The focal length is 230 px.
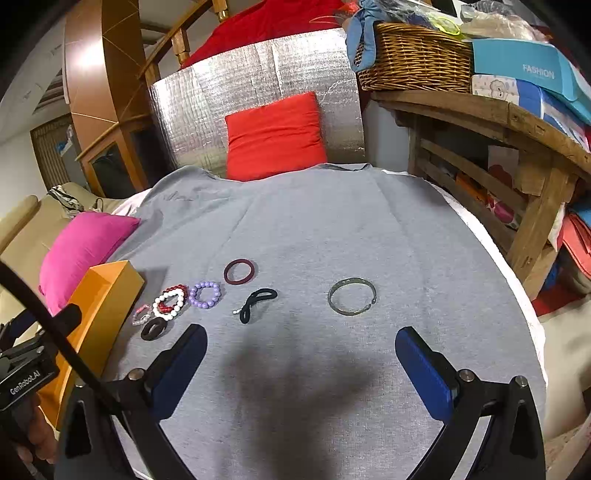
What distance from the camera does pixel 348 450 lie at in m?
0.147

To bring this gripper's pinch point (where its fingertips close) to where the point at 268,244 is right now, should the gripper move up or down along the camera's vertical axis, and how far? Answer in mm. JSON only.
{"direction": "up", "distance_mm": 63}

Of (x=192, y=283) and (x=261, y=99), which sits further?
(x=261, y=99)

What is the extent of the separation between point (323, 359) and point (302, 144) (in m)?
0.776

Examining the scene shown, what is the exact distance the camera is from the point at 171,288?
35.6 centimetres

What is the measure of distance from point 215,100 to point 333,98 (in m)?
0.536

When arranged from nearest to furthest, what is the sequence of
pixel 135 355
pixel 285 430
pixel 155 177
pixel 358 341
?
pixel 285 430 → pixel 358 341 → pixel 135 355 → pixel 155 177

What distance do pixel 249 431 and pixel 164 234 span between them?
1.802ft

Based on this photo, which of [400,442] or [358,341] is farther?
[358,341]

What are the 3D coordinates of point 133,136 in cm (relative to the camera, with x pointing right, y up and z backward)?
(-80.2, 60.2, -76.2)

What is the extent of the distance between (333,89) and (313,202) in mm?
654

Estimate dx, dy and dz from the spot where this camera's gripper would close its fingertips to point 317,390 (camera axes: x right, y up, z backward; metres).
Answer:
(0.017, -0.094, -0.071)

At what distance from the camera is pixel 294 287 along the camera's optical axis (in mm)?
316

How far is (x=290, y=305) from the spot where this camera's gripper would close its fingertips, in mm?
165

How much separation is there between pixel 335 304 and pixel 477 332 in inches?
7.43

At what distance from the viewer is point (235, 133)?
2.794 feet

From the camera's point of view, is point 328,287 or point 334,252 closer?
point 328,287

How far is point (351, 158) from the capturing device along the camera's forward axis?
3.163 ft

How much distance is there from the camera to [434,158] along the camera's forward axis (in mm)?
814

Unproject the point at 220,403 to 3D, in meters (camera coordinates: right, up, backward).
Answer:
(-0.085, -0.155, -0.199)

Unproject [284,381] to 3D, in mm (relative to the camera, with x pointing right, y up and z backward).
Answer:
(-15, -127, -213)

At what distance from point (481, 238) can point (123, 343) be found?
67.2 cm

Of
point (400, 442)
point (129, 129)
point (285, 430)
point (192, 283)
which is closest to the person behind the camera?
point (400, 442)

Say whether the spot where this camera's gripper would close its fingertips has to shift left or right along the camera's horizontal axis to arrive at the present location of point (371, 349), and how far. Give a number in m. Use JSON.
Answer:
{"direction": "right", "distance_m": 0.077}

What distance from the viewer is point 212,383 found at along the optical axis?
0.720 feet

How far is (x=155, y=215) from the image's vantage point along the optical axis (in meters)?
0.607

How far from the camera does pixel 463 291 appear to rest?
250 mm
